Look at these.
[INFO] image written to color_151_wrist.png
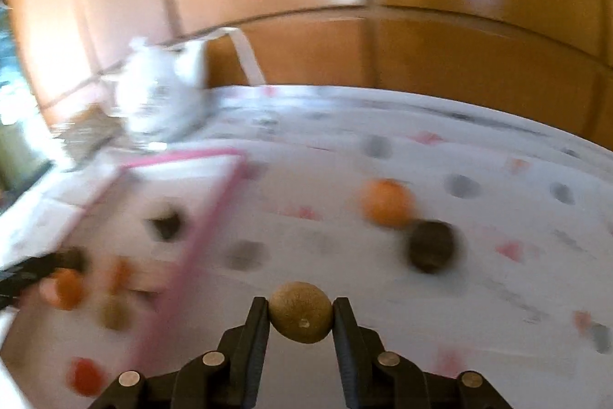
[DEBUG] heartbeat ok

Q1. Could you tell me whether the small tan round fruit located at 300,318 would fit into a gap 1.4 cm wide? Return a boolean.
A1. false

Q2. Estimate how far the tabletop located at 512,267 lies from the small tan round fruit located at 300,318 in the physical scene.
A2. about 18.5 cm

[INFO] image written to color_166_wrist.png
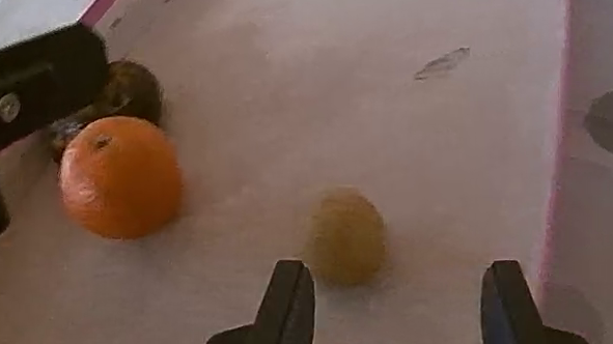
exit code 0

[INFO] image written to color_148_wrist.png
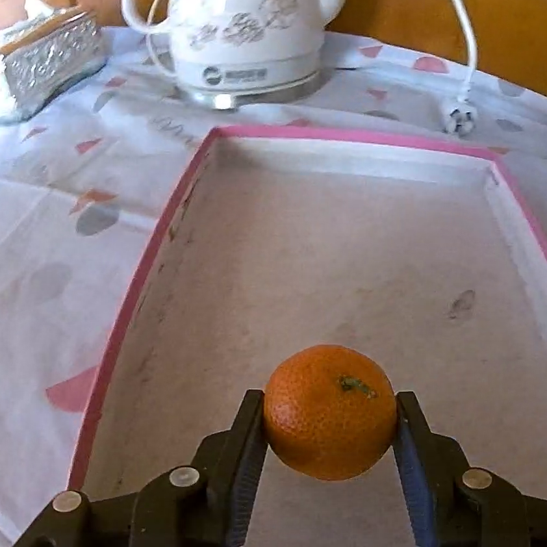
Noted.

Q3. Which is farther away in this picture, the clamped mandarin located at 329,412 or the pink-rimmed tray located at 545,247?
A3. the pink-rimmed tray

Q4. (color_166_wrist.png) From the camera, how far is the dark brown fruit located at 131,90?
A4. about 21.9 cm

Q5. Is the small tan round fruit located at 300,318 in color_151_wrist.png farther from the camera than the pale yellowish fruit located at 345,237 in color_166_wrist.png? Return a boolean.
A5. false

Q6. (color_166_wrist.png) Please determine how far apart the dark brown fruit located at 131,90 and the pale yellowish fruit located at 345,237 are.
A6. about 10.7 cm

